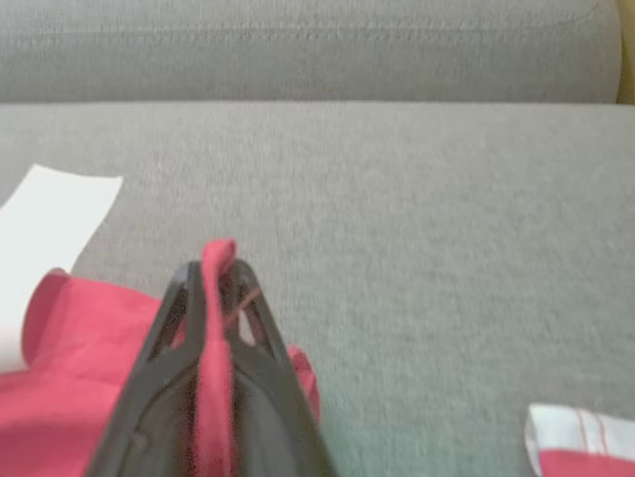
Prompt: What is the distance between pixel x=108, y=255 and pixel x=466, y=379, measured point to point?
Options: 13 cm | 25 cm | 85 cm | 46 cm
Response: 13 cm

Prompt: Who's farther from the camera here, pixel x=466, y=379 or pixel x=457, y=227?
Options: pixel x=457, y=227 | pixel x=466, y=379
Response: pixel x=457, y=227

Prompt: For the log: distance between pixel x=622, y=333 and pixel x=457, y=227?
Options: 6 cm | 4 cm | 11 cm | 2 cm
Response: 6 cm

